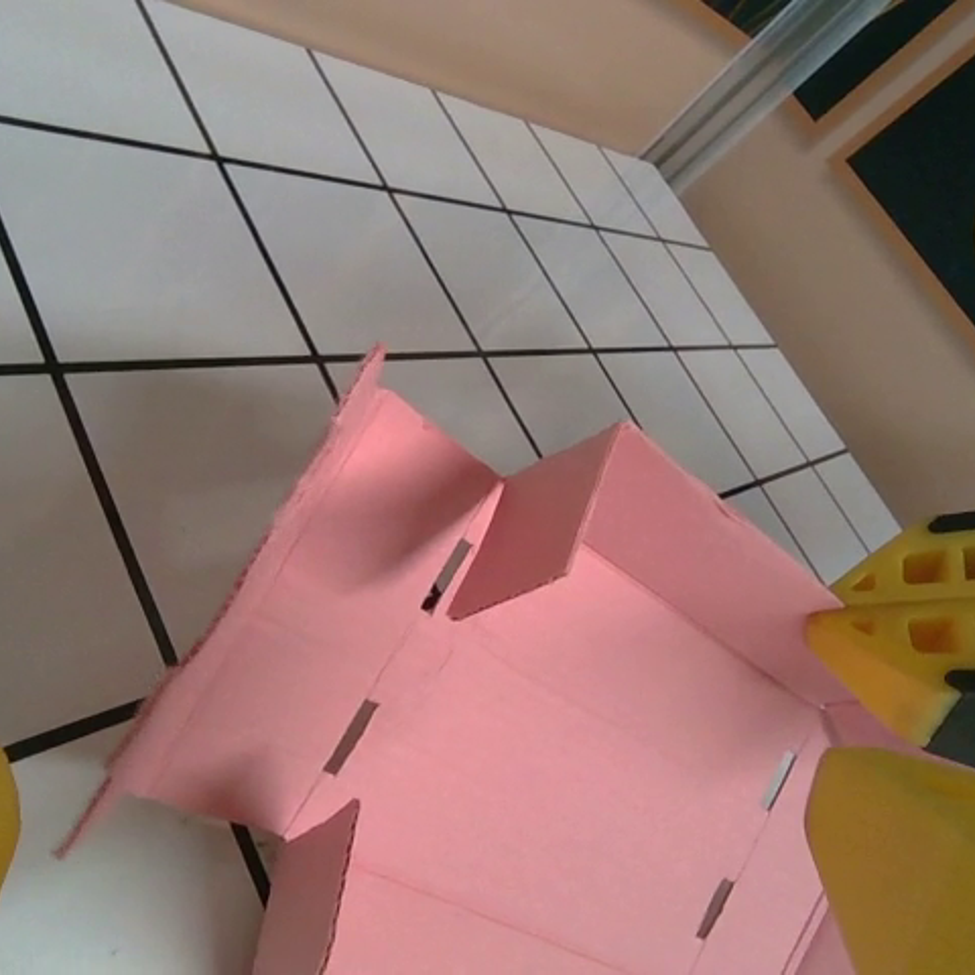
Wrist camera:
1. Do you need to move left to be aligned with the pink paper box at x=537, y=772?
No
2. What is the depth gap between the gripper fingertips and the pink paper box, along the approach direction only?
8.9 centimetres
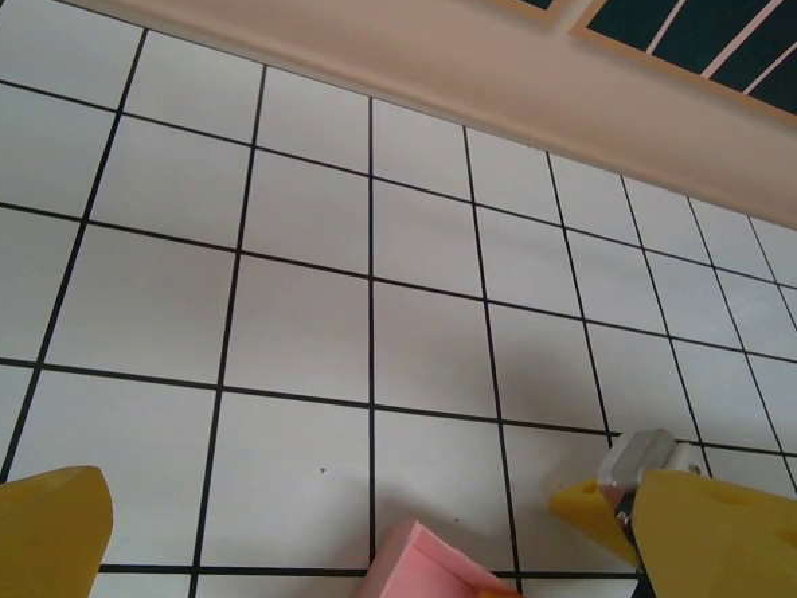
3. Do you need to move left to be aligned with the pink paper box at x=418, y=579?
No
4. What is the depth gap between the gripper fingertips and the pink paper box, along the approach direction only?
13.8 centimetres
